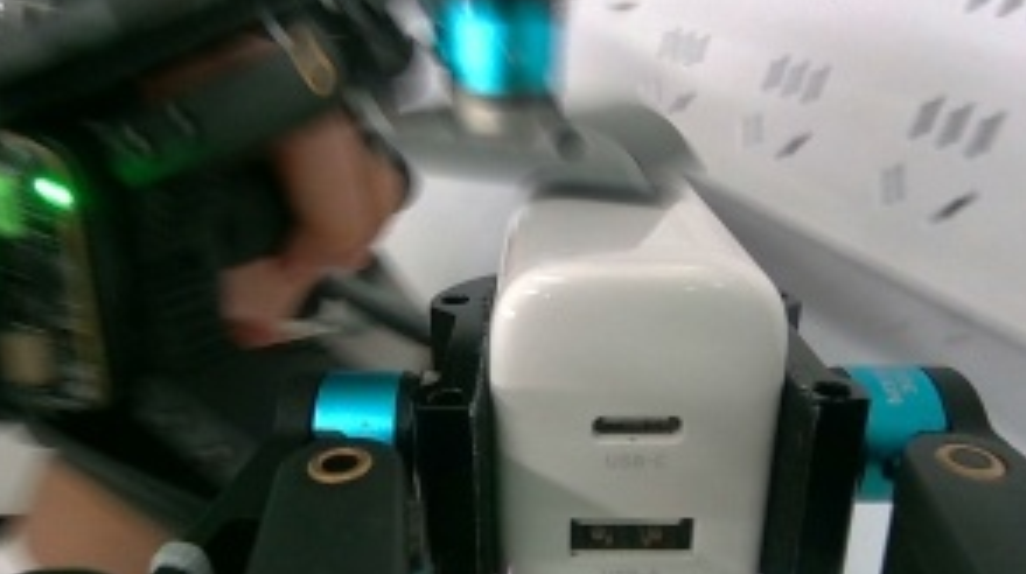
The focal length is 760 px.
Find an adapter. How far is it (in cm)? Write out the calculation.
Position in the image: (639, 320)
Edges: (498, 428), (775, 428)
Span in pixels = 775 - 498 = 277 px
Actual span ≈ 2.9 cm
Depth = focal length · actual span / span in pixels = 760 · 2.9 / 277 = 8.0 cm
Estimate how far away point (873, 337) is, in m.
0.18
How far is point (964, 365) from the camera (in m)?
0.17
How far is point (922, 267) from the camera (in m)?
0.15
